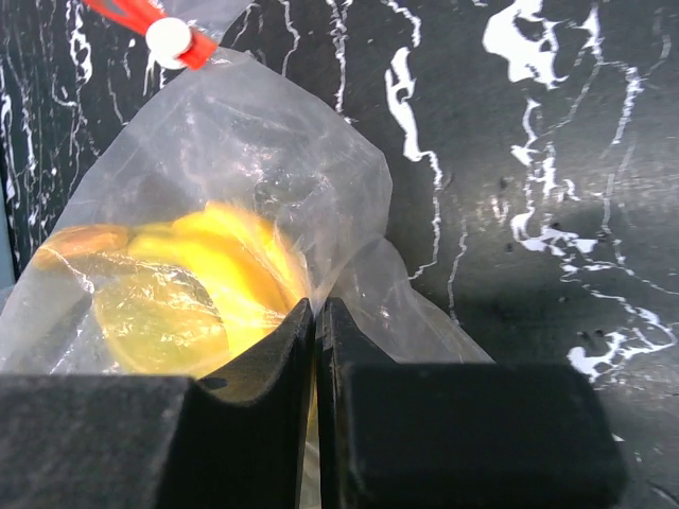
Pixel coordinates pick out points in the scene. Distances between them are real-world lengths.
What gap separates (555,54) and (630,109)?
0.114 feet

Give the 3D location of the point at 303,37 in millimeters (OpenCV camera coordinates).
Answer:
(-19, -115, 216)

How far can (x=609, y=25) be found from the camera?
0.15 metres

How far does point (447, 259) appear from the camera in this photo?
0.19m

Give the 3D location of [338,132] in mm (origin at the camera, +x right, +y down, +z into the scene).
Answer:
(-1, -61, 201)

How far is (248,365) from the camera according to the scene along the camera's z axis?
0.09m

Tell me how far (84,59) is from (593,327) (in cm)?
37.6

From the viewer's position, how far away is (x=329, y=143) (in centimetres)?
19.6

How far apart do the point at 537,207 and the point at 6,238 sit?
446 mm

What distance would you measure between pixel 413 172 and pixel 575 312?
0.293 ft

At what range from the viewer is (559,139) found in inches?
6.34

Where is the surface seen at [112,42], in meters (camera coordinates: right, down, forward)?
(-0.163, -0.155, 0.296)

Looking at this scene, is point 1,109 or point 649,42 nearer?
point 649,42

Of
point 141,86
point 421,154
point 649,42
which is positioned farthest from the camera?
point 141,86

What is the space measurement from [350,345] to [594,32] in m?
0.15

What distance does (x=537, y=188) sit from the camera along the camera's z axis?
166mm

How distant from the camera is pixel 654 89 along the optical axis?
5.73 inches

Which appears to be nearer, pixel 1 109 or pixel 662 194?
pixel 662 194

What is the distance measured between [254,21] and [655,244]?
22.2cm

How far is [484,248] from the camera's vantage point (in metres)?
0.18

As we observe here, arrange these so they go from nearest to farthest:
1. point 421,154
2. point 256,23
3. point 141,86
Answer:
point 421,154 < point 256,23 < point 141,86

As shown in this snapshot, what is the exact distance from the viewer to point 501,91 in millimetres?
170

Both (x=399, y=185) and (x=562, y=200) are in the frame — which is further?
(x=399, y=185)
